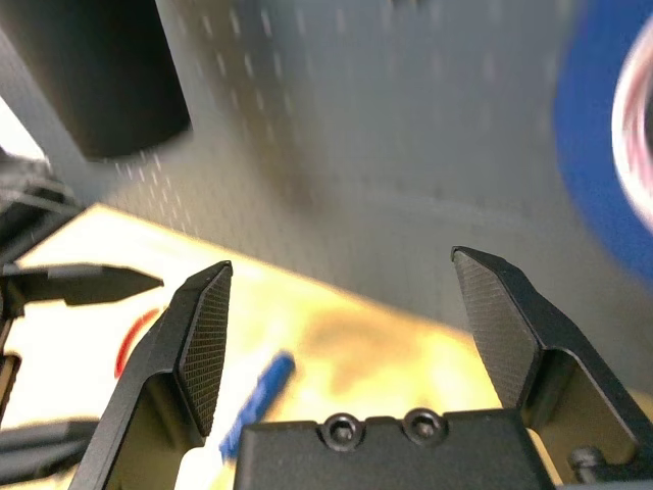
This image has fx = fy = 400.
| Euclidean point [511, 279]–point [122, 473] (meters) | 0.096 |
| distance from camera to point [122, 473] (meters) | 0.075 |
| depth at point [511, 279] (meters) | 0.102 |
| extra depth of point [132, 114] over point [189, 331] (meters) | 0.097 |
| point [108, 85] depth (meters) | 0.187 |
| closest to lens, point [236, 324] or point [60, 21] | point [60, 21] |
